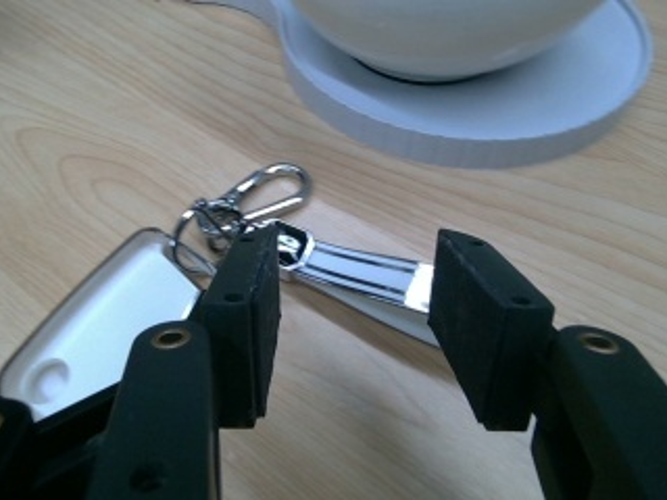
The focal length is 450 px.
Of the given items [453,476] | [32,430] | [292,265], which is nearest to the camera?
[32,430]

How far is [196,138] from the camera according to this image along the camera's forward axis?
0.624ft

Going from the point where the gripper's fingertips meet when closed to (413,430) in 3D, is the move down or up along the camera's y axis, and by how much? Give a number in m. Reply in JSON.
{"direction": "down", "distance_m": 0.044}

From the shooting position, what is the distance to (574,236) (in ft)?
0.54

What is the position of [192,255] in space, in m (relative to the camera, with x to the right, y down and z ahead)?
(-0.049, 0.002, 0.158)

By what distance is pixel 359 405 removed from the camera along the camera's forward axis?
13.1cm

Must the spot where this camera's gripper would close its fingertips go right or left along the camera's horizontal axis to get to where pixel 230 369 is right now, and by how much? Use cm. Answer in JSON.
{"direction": "left", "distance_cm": 2.3}

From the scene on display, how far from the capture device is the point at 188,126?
0.19m

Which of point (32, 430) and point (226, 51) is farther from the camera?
point (226, 51)

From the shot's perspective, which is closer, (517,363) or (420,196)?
(517,363)

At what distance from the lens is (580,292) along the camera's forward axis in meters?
0.15

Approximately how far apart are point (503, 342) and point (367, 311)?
7.2cm

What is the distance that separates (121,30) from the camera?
0.23 metres

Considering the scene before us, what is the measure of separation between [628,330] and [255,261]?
4.89 inches

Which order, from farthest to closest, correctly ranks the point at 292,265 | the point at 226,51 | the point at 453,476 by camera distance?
the point at 226,51 → the point at 292,265 → the point at 453,476

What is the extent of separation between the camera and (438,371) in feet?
0.45

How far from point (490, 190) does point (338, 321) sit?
8.0 centimetres

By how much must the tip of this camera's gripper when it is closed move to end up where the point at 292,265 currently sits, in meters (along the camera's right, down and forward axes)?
(-0.018, -0.002, 0.031)

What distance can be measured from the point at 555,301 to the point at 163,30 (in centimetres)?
22.5

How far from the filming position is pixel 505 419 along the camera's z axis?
0.08 metres

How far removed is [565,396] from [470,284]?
0.03 meters

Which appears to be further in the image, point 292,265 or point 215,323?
point 292,265

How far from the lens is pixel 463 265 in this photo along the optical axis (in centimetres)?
8.8

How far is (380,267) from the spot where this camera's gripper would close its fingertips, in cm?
2.8

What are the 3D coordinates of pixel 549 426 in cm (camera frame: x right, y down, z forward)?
(3.3, 2.7, 7.1)

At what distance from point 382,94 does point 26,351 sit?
157mm

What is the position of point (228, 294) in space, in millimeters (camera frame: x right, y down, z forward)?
(-18, 8, 76)
